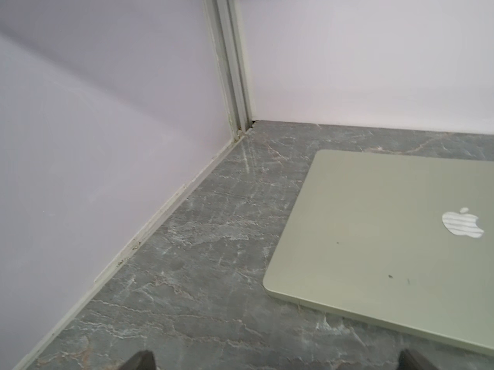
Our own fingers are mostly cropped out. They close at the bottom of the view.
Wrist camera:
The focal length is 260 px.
**Question:** does the gripper need to shift left to line up with the grey laptop at pixel x=484, y=256
**Answer:** No.

**Question:** How far does the TCP still need to travel forward to reach the level of the grey laptop at pixel x=484, y=256, in centimeters? No need to be exact. Leave out the unit.
**Answer:** 11

